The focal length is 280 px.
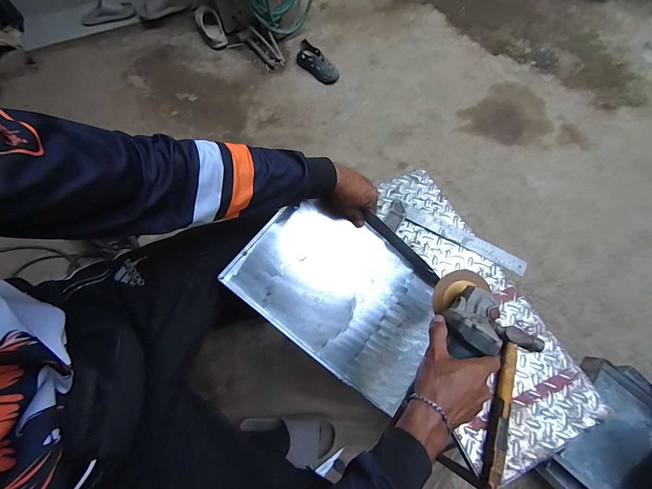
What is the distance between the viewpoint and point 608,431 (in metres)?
0.677

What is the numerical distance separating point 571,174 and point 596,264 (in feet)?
1.325

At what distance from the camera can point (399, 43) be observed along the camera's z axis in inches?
62.70

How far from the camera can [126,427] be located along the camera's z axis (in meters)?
0.330

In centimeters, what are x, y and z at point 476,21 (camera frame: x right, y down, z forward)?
(89.7, -132.9, 168.2)

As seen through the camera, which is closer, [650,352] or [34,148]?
[34,148]

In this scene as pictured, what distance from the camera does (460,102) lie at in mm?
1368

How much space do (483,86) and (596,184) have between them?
68.6cm

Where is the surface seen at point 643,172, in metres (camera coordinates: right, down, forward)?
(1.310, -0.295, 1.167)

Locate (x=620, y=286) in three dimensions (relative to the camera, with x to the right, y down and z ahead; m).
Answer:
(0.988, 0.141, 0.948)

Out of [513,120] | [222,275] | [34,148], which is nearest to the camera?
[34,148]

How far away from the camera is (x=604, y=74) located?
1.435 m

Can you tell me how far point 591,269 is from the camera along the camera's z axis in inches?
38.57

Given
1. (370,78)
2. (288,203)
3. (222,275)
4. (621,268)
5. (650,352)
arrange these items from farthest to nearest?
(370,78) → (621,268) → (650,352) → (222,275) → (288,203)

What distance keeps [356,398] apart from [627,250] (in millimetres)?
1096

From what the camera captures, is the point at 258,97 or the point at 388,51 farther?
the point at 388,51

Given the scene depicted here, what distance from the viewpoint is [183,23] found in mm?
1495

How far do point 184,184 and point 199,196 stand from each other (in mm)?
22

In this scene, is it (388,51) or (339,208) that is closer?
(339,208)

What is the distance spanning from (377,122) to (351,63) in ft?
1.442

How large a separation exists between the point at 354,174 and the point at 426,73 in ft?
4.464

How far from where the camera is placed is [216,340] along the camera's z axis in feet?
2.886

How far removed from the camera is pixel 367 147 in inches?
49.05
